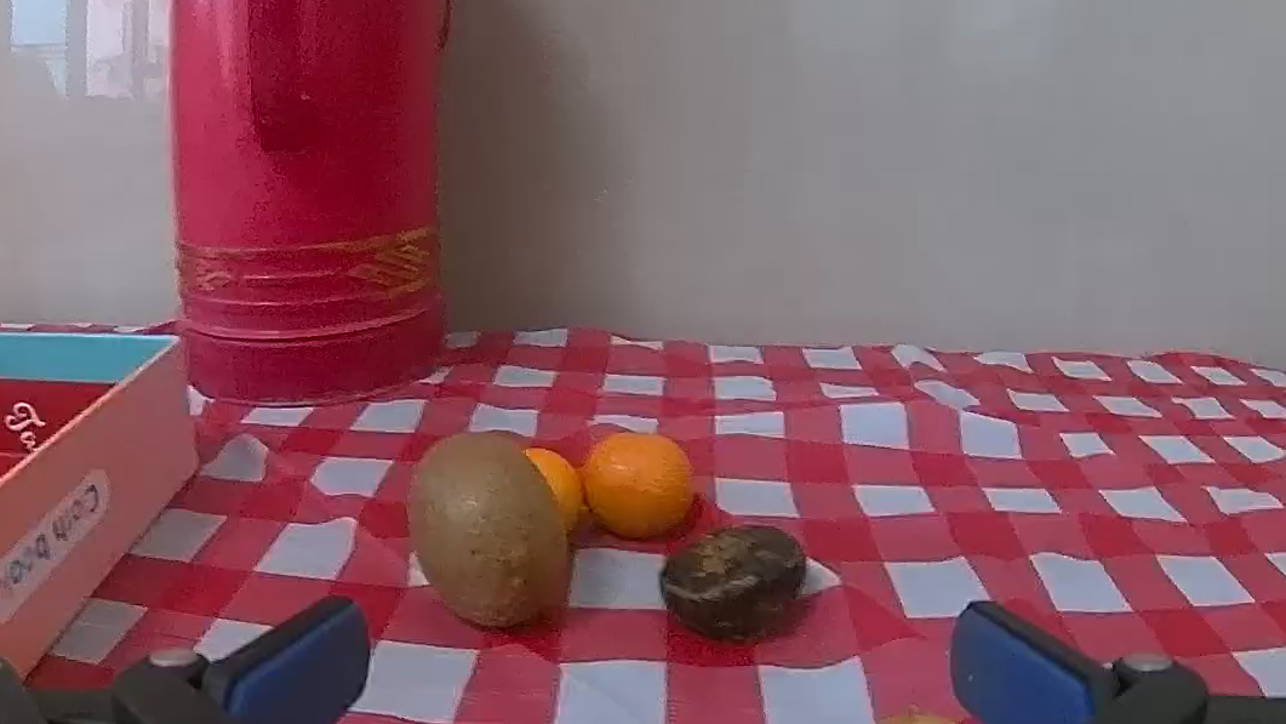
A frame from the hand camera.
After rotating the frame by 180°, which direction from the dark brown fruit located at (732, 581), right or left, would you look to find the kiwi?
Right
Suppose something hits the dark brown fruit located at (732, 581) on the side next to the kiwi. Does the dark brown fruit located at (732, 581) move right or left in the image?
Right
